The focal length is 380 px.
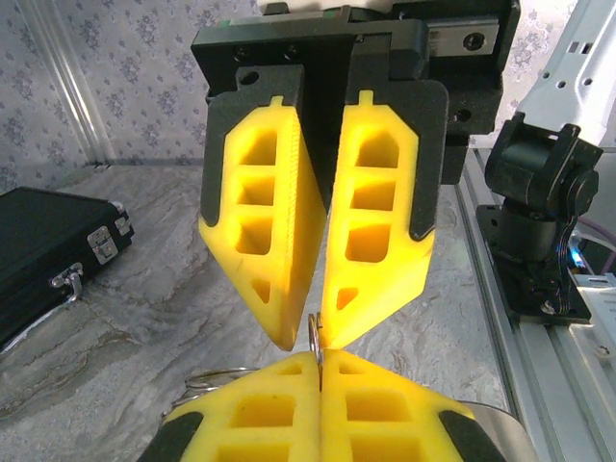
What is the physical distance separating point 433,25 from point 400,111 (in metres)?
0.04

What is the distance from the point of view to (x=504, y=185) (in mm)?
356

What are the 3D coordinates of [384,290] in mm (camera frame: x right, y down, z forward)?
(17, 14, 91)

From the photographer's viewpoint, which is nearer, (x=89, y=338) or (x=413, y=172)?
(x=413, y=172)

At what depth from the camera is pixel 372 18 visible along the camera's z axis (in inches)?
4.56

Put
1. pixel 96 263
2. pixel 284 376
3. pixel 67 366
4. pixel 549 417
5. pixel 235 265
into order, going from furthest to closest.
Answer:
1. pixel 96 263
2. pixel 67 366
3. pixel 549 417
4. pixel 235 265
5. pixel 284 376

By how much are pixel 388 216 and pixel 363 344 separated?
0.27 m

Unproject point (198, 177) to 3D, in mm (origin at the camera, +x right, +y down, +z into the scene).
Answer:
(-201, -95, 666)

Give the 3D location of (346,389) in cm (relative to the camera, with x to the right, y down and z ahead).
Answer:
(0.6, 3.0, 7.1)

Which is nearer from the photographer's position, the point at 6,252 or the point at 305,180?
the point at 305,180

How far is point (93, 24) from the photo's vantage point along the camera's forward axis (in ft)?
2.23

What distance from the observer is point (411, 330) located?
1.152 ft

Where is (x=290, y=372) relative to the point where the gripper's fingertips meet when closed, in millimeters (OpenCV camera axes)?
(-6, -5, -12)

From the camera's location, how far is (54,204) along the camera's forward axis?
0.47 metres

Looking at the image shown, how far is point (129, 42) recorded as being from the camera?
68.7 cm

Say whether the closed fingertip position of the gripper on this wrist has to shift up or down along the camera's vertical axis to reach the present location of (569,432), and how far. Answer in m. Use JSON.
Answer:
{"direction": "down", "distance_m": 0.108}

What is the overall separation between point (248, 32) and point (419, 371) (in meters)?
0.29

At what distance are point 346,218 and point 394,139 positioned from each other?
0.077ft

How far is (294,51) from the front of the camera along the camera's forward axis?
0.11 m

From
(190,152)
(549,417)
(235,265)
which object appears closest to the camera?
(235,265)

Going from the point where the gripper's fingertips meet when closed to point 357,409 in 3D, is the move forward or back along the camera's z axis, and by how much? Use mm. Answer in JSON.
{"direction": "back", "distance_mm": 21}

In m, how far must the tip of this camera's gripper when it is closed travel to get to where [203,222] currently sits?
0.05

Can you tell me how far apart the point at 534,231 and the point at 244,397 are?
0.38 meters

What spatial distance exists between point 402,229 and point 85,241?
0.43 m

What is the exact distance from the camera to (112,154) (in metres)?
0.84

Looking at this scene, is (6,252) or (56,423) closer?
(56,423)

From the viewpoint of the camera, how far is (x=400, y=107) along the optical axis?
0.314 feet
